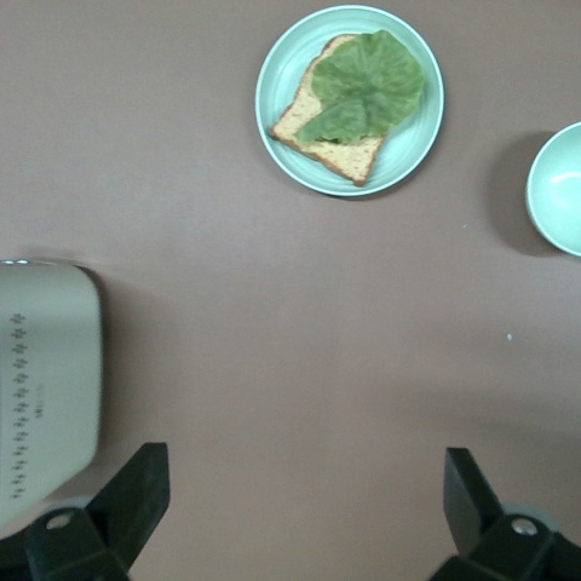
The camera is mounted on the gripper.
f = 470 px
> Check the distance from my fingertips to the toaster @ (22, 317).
36.9 cm
